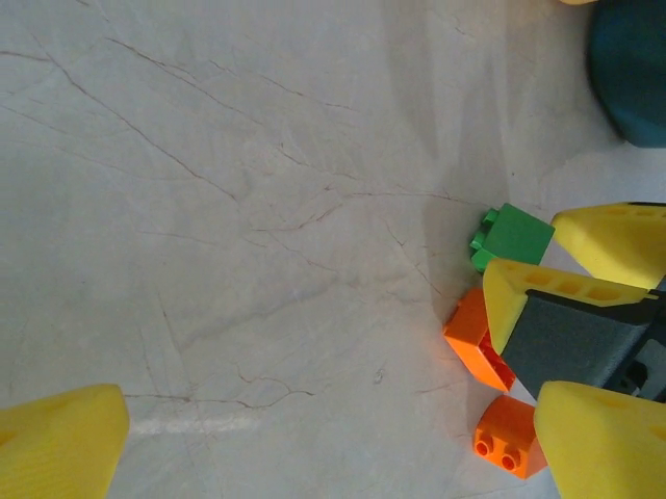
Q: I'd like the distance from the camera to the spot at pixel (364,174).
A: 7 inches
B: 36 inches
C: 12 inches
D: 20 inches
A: A
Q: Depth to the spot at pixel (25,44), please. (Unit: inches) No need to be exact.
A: 4 inches.
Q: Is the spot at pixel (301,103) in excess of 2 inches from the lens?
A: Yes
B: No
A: A
